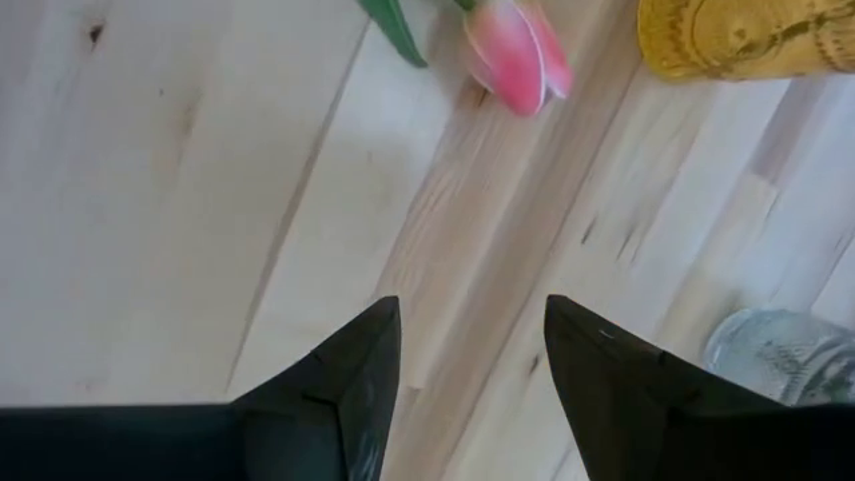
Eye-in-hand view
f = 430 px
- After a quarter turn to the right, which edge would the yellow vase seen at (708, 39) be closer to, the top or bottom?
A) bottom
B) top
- A) bottom
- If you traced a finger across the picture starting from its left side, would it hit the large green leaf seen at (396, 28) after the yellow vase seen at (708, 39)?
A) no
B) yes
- A) no
